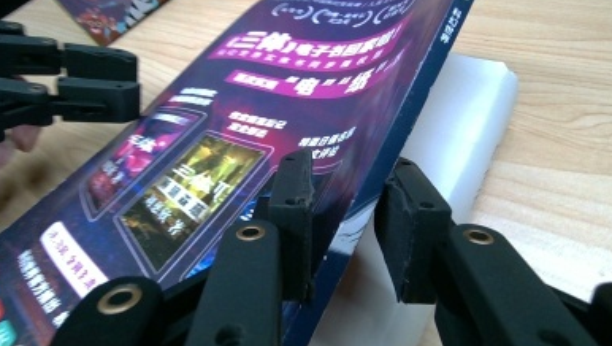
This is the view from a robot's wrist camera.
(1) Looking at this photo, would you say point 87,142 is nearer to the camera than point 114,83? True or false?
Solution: False
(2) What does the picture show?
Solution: Black gripper jaws are positioned around the edge of a dark blue and purple printed book or magazine with Chinese text, above a light wood surface.
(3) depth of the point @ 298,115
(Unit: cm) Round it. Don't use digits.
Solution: Sixteen centimetres
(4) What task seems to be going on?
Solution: Gripping or handling a book or magazine
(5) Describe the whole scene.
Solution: A dark blue and purple printed item covered in Chinese text is tilted up over a light wood-grain surface, with a plain white object beneath it. Black gripper jaws reach in from the bottom on either side of its edge, and more black gripper parts are visible at the left. Part of another colorful printed item lies at the top left.
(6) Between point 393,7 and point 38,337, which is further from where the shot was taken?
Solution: Point 393,7
